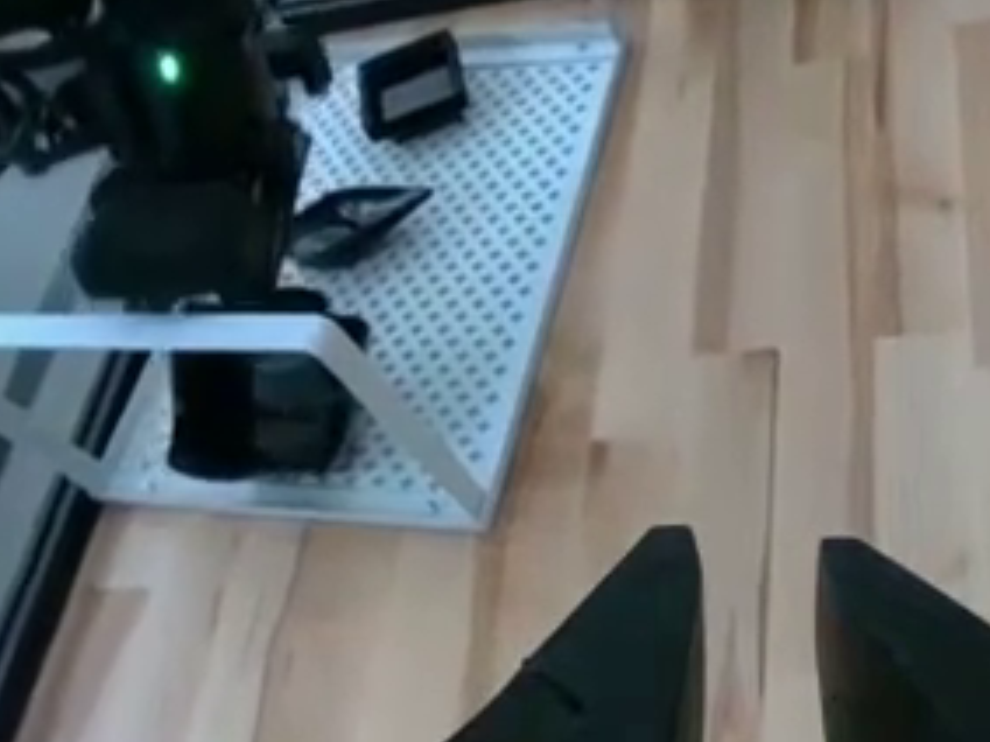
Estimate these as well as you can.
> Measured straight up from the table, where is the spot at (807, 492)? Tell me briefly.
Its height is 0.0 inches.
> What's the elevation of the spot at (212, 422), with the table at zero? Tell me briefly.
It's 1.9 inches up.
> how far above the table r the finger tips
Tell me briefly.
The tips are 13.2 inches up.
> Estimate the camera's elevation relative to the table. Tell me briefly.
The camera is at 17.2 inches.
